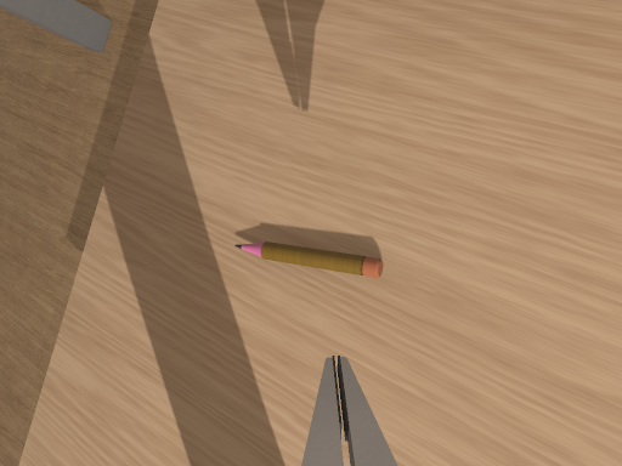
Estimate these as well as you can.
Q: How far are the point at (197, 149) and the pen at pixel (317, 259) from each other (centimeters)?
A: 11.2 cm
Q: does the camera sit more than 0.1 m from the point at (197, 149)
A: Yes
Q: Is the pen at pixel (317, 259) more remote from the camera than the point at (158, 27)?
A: No
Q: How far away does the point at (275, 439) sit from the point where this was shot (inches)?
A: 9.8 in
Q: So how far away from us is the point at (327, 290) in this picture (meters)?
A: 0.239 m
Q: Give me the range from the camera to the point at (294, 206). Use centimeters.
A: 24.9 cm
